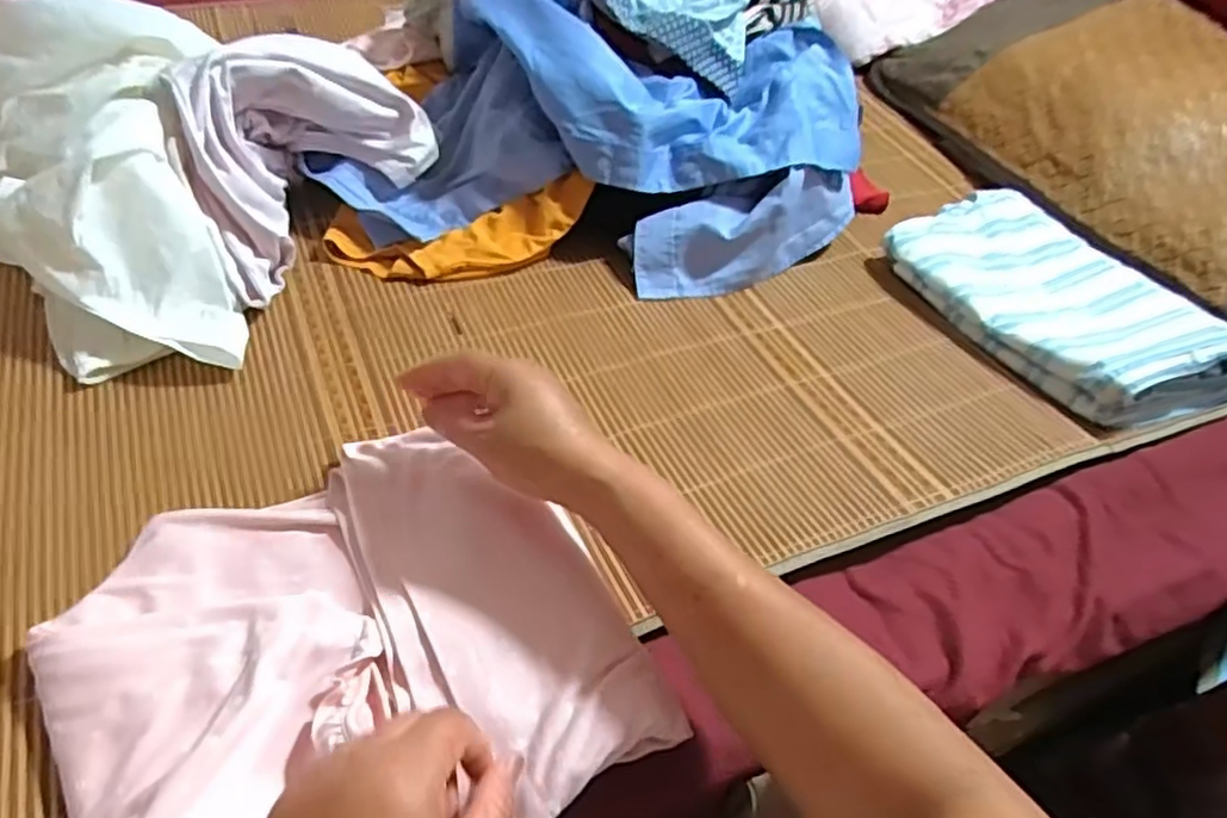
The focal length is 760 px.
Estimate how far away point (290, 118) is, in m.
0.588
